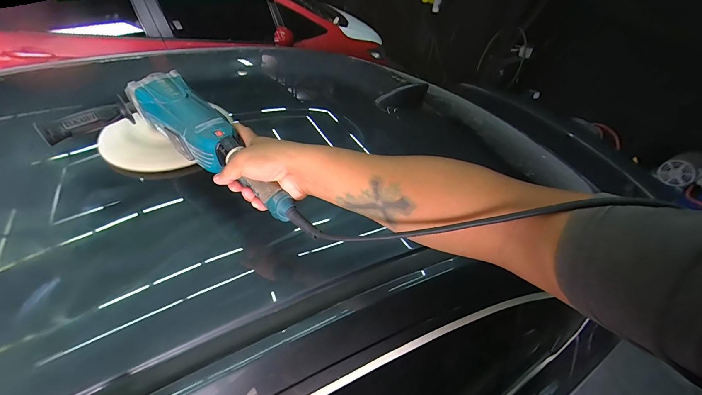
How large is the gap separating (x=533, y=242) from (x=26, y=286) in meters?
0.617

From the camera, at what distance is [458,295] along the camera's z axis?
505mm

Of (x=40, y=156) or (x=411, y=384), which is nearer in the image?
(x=40, y=156)

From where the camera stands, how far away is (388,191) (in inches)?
12.55

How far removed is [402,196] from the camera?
313mm

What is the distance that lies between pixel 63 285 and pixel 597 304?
0.600m

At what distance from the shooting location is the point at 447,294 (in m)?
0.508

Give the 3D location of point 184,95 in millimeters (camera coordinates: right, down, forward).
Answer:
(-271, -166, 489)

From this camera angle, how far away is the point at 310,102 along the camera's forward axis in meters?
2.126

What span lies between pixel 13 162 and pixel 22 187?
0.080 meters

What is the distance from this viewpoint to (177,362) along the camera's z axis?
1.208 feet

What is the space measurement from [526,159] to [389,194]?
1.330 metres

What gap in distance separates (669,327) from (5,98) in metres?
1.264

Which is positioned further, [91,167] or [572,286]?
[91,167]

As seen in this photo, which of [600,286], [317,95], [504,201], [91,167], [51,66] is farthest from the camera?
[317,95]

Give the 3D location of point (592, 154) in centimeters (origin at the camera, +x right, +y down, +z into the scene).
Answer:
(119.4, -21.0, 148.8)

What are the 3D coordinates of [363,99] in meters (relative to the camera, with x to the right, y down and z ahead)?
(0.070, -0.541, 1.659)

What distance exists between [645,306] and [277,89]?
8.329ft

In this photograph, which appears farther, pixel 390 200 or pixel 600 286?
pixel 390 200

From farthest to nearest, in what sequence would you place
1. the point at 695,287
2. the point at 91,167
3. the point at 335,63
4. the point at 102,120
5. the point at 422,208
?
the point at 335,63
the point at 91,167
the point at 102,120
the point at 422,208
the point at 695,287

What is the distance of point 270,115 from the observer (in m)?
2.436

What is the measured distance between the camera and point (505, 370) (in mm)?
826

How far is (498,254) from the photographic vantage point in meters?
0.293
